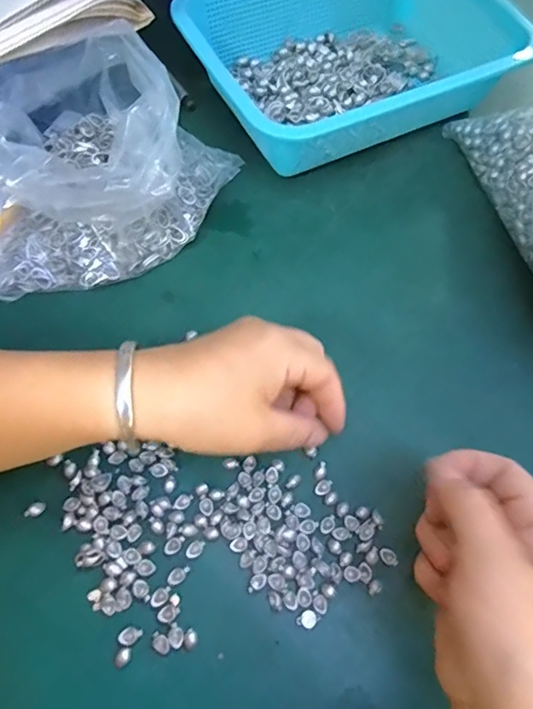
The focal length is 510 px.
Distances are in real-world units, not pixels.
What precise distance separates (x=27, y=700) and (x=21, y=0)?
0.397 m

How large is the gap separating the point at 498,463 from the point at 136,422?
0.582ft

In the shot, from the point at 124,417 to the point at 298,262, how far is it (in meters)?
0.191

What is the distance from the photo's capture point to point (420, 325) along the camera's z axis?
0.364 meters

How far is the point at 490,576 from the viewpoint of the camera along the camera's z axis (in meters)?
0.205

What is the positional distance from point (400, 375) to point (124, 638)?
0.723ft

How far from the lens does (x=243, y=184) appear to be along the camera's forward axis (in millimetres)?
411

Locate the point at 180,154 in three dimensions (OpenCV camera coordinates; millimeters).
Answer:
(-68, -159, 400)

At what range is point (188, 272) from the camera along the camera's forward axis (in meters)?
0.372

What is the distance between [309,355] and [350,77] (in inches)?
12.41

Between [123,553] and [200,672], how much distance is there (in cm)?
7.2

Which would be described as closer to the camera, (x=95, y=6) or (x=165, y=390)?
(x=165, y=390)

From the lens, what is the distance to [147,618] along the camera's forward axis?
28.0cm

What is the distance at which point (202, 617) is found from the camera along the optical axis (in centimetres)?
28.2

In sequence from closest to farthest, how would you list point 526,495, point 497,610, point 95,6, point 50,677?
1. point 497,610
2. point 526,495
3. point 50,677
4. point 95,6

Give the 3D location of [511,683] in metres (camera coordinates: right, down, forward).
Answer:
(0.090, 0.121, 0.193)

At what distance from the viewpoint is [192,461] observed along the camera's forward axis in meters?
0.316

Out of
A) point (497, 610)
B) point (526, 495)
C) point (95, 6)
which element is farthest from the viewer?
point (95, 6)

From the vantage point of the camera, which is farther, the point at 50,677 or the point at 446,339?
the point at 446,339

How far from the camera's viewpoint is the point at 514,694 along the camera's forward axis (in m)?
0.192

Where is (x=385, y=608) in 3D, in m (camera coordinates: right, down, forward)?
(0.065, 0.138, 0.286)

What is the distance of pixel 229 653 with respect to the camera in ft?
0.907

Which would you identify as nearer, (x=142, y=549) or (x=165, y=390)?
(x=165, y=390)
